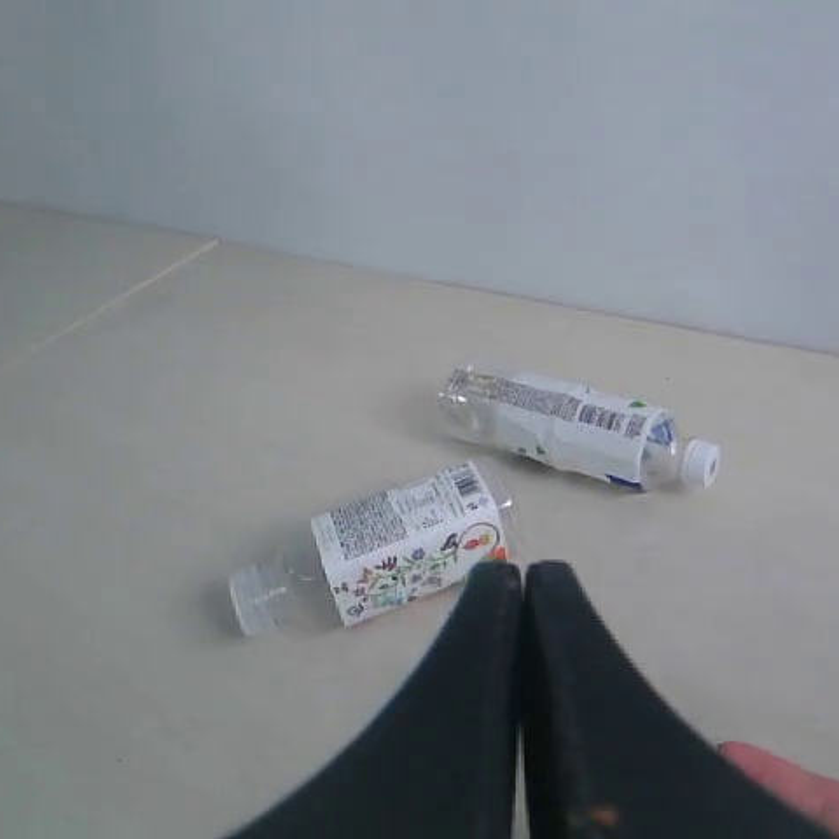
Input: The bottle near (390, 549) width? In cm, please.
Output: Approximately 7.1cm.
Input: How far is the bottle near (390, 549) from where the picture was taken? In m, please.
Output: Approximately 0.524m.
